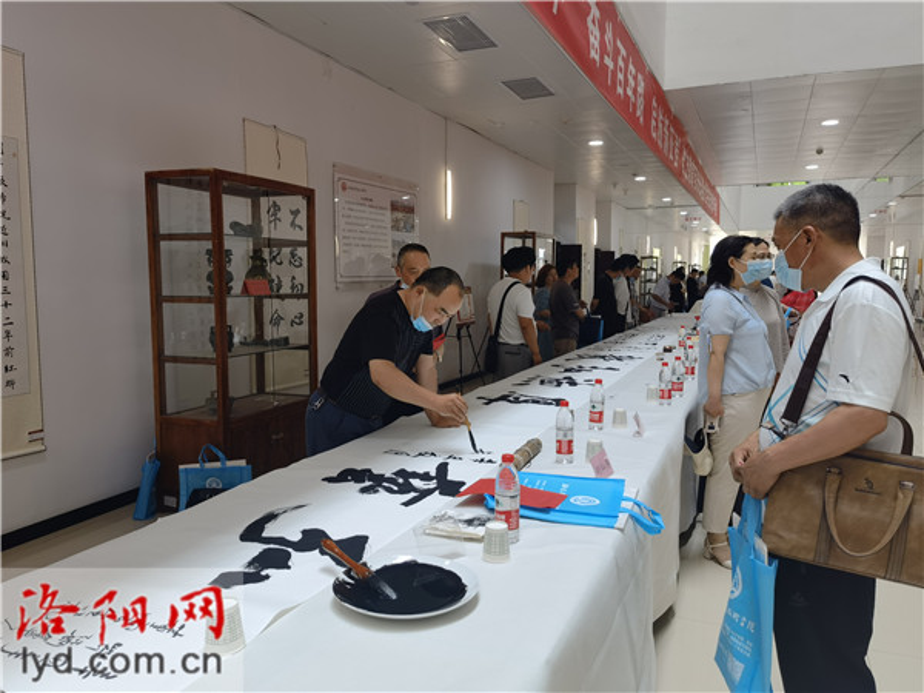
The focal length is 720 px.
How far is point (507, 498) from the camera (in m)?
1.849
